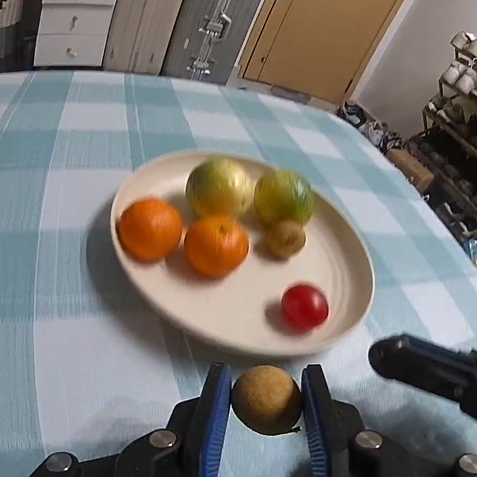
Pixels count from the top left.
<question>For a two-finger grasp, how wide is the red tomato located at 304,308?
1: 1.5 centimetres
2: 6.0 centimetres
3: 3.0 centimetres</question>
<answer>3</answer>
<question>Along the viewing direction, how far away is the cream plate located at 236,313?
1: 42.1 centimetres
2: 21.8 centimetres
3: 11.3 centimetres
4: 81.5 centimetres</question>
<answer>2</answer>
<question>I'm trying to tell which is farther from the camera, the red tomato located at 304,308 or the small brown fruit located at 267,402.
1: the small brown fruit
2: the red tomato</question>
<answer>2</answer>
